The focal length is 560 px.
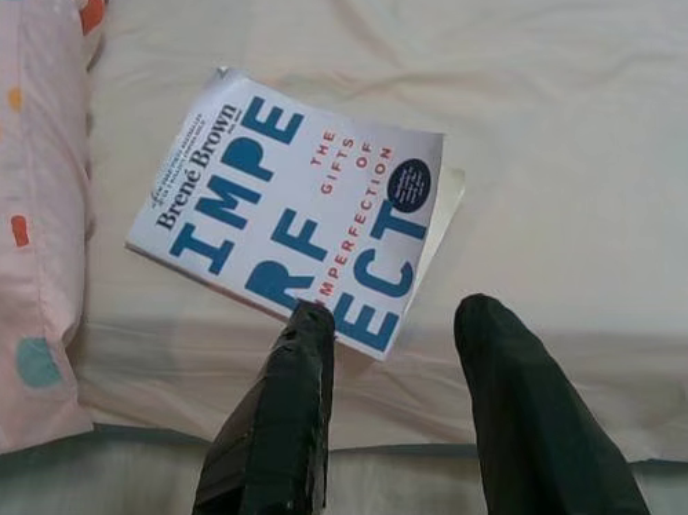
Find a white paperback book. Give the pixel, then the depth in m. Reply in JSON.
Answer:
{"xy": [299, 205], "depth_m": 0.384}

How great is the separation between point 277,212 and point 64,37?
0.184m

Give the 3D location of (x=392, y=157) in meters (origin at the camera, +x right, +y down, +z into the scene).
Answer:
(0.031, -0.066, 0.373)

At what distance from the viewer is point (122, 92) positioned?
1.489 ft

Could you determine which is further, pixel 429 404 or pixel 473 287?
pixel 429 404

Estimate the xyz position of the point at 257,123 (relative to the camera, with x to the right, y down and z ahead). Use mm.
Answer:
(-64, -98, 409)

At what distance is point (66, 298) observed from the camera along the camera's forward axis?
0.309 m

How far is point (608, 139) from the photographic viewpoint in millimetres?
448

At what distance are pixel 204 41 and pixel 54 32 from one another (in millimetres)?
148

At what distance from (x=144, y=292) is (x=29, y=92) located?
0.461ft

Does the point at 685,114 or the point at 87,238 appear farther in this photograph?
the point at 685,114

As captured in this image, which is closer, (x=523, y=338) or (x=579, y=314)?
(x=523, y=338)

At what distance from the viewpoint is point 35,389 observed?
313 mm

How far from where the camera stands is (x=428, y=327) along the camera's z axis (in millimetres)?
372

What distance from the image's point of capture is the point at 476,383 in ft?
0.307

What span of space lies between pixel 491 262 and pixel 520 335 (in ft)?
1.016

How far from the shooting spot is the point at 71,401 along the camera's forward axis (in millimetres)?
328

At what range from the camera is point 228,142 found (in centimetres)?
40.5
